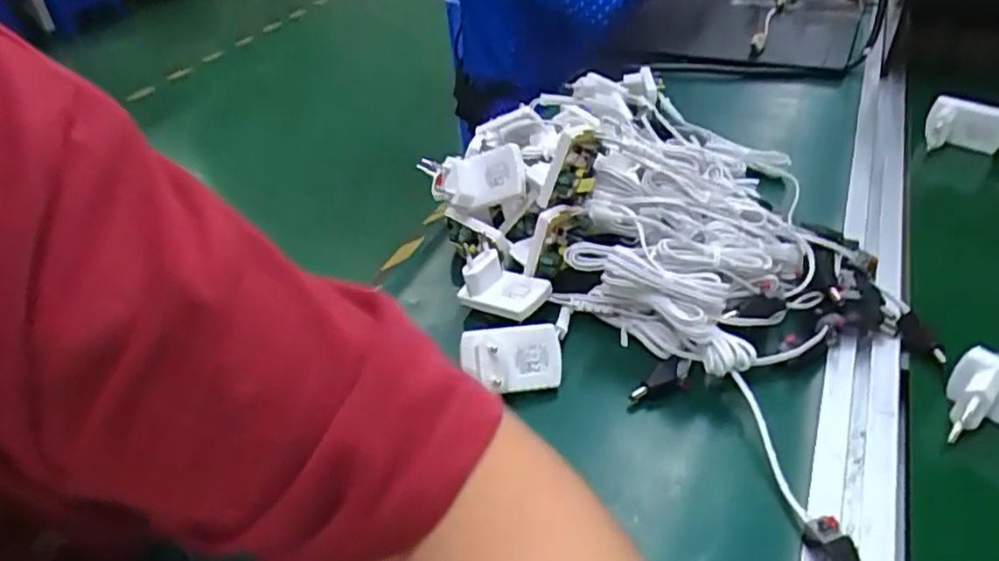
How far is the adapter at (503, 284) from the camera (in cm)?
44.8
